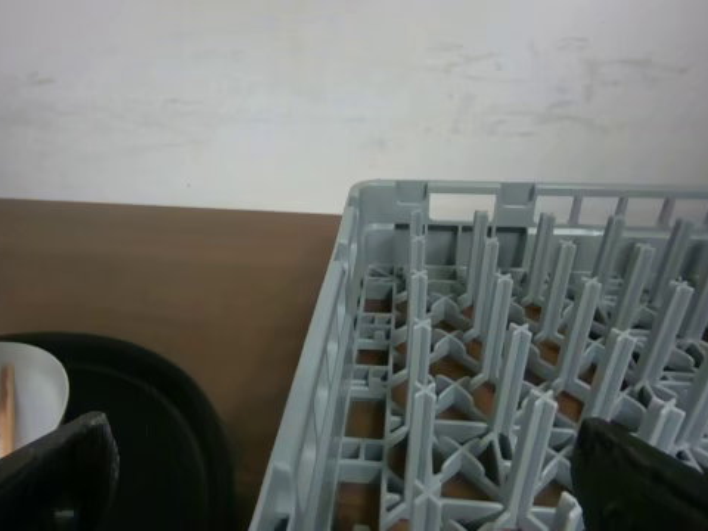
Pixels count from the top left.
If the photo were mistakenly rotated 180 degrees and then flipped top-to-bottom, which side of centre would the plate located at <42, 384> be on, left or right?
right
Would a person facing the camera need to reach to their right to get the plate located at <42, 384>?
yes
